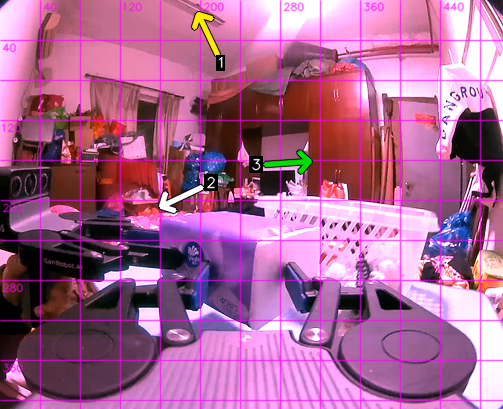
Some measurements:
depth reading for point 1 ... 2.36 metres
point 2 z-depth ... 3.30 metres
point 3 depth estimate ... 2.70 metres
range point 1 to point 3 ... 2.58 metres
